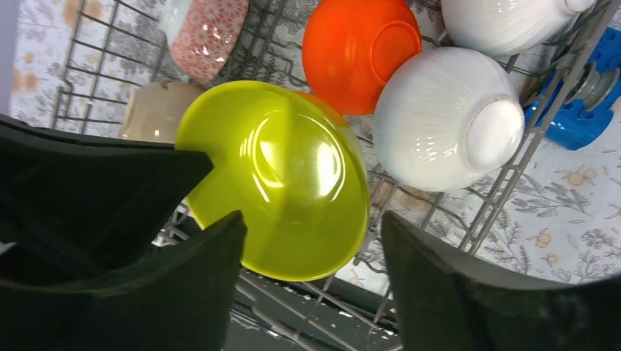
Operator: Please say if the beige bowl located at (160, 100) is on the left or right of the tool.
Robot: My answer: left.
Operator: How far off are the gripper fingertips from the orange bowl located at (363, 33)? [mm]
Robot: That's about 158 millimetres.
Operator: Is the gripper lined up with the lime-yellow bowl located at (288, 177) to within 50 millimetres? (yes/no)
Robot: Yes
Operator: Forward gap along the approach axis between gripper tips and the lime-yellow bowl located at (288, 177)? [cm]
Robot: Roughly 5.1 centimetres.
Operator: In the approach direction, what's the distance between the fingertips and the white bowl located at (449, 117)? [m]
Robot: The white bowl located at (449, 117) is 0.086 metres ahead.
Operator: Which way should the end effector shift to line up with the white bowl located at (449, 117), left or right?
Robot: That's right.
